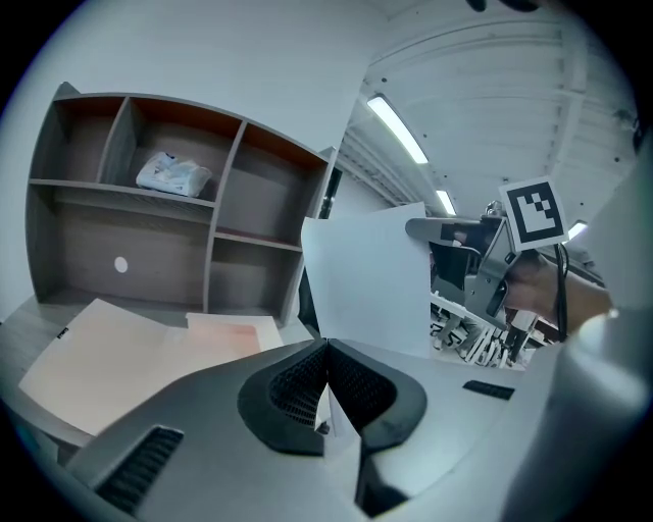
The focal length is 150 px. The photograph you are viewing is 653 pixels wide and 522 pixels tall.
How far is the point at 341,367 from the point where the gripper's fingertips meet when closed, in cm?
2.6

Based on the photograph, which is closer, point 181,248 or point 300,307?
point 181,248

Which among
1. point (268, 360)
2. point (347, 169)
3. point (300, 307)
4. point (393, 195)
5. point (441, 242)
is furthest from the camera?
point (393, 195)

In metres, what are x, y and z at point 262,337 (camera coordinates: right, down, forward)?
(-0.154, 0.186, 0.350)

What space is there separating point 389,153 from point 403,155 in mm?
266

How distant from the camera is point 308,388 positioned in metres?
0.080

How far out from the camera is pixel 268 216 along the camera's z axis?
1.611 feet

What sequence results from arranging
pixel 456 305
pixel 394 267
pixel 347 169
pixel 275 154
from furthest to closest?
pixel 347 169 > pixel 456 305 > pixel 275 154 > pixel 394 267

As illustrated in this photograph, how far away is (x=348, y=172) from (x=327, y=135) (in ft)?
11.679

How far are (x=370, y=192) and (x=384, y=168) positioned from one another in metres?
1.231

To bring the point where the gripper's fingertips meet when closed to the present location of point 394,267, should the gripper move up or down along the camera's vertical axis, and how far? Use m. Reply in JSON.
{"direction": "up", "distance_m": 0.048}

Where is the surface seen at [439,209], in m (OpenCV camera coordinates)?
(3.328, -1.580, 3.741)

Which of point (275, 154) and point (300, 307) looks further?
point (300, 307)

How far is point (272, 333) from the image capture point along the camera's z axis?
37.8 cm

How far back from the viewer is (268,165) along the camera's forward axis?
43.2 centimetres

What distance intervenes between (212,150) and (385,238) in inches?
20.15

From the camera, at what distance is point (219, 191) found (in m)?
0.286

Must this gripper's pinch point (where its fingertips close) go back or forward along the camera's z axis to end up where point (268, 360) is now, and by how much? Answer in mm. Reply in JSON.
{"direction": "back", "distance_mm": 36}

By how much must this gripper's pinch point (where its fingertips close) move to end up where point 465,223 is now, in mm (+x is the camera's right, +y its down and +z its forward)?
(143, -96, 18)

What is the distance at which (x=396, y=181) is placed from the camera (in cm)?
321.4

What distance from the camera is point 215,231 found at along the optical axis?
0.312m

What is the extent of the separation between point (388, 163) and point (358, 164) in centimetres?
81.0

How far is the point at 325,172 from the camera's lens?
41.7 cm

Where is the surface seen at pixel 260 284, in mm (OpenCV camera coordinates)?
(-239, 80, 553)

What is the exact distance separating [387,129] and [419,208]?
265.3cm

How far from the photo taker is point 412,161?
234.2 cm

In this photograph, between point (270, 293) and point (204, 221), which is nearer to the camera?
point (204, 221)
